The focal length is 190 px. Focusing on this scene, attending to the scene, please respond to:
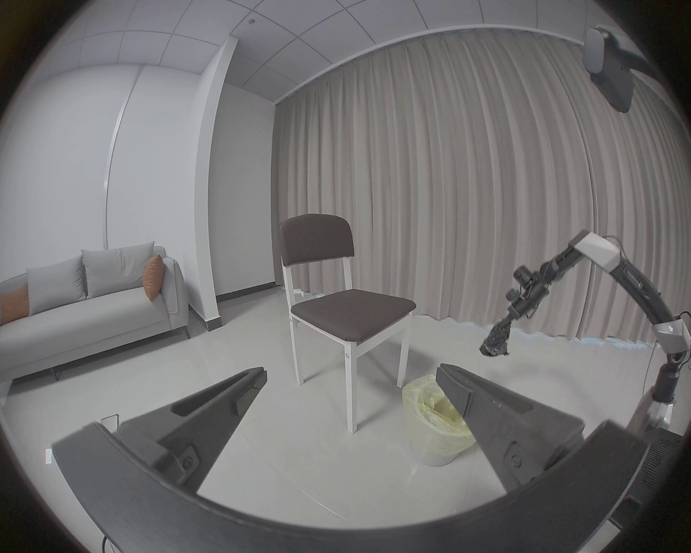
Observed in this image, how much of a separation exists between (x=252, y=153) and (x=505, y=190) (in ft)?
9.421

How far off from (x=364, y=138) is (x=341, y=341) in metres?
1.933

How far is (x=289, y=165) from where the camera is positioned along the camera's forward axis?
85.17 inches

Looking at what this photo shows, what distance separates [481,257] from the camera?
1259mm

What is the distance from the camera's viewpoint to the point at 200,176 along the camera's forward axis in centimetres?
111.8

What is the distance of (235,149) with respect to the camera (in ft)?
6.177

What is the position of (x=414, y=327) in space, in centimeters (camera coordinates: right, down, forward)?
(55.4, 39.5, 143.2)

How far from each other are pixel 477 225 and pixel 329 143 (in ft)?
5.696

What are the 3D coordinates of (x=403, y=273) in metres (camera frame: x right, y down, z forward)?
(0.521, -0.039, 1.641)

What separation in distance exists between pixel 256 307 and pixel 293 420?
1.482 meters

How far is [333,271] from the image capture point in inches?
81.90

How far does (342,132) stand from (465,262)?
5.825 ft

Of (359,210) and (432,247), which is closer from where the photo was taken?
(432,247)

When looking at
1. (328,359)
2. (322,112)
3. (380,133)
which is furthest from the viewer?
(322,112)

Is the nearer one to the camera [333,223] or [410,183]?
[333,223]

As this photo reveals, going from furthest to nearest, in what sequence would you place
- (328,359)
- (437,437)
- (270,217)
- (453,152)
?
(270,217), (453,152), (328,359), (437,437)

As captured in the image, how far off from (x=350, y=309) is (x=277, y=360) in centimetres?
67.4

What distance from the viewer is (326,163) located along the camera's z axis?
6.121 feet

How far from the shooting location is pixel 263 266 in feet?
8.205

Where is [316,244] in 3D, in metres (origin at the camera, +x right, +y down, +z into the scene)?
(-0.127, -0.144, 0.784)

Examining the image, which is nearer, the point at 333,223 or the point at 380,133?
the point at 333,223

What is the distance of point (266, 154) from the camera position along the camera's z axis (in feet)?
7.418

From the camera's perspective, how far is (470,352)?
101.6 cm
